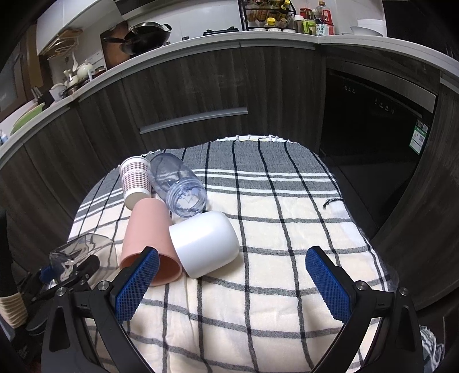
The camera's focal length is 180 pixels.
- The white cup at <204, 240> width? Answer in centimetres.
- 6.4 cm
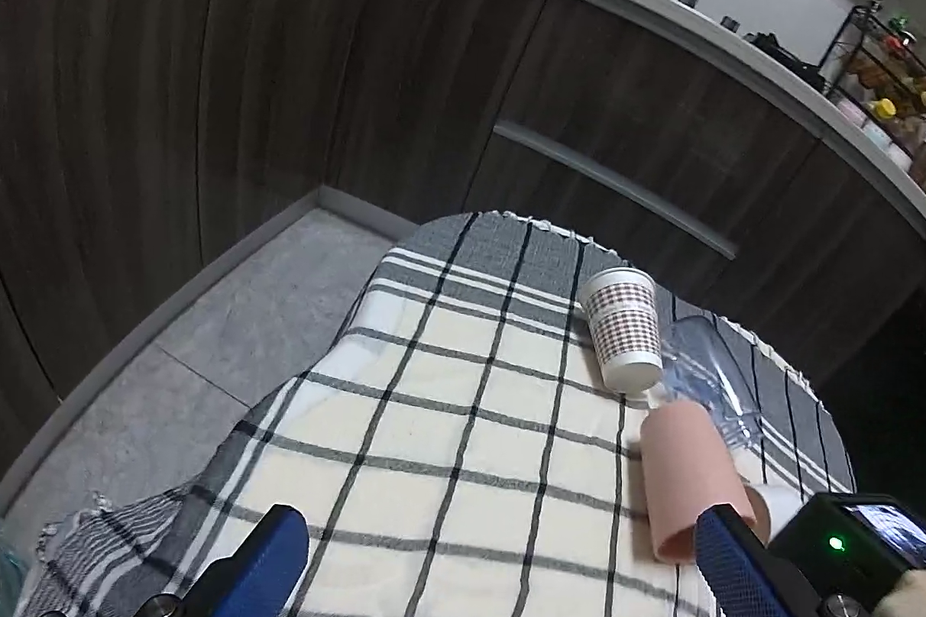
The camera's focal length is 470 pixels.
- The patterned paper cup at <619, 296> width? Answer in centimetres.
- 5.8 cm
